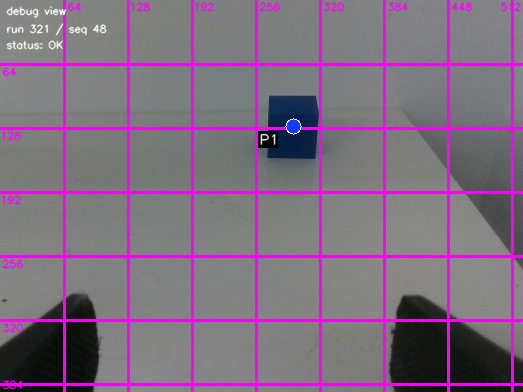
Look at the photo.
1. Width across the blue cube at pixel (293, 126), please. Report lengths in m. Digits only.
0.049
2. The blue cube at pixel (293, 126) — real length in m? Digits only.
0.068
